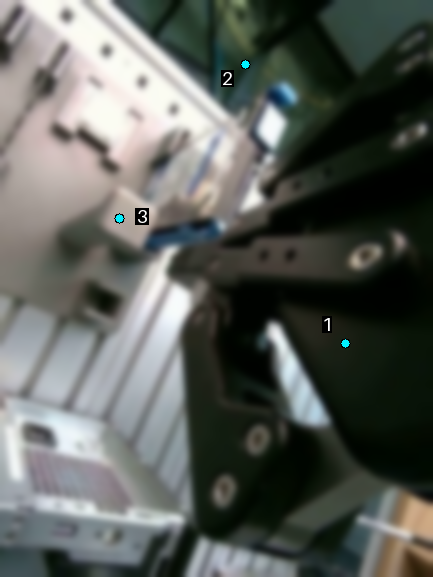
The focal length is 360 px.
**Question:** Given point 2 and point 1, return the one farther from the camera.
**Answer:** point 2

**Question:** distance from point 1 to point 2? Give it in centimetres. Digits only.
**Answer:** 161.5

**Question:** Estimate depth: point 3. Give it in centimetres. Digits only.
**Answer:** 20.2

